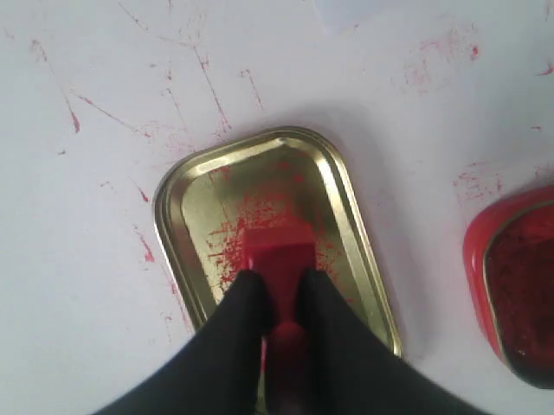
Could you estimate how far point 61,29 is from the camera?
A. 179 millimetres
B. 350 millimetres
A.

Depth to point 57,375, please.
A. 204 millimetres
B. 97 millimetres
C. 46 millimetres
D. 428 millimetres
A.

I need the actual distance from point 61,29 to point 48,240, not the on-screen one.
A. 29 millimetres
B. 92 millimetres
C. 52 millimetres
B.

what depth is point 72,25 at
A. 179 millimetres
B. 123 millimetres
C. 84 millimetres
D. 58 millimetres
A.

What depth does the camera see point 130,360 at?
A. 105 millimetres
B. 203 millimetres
B.

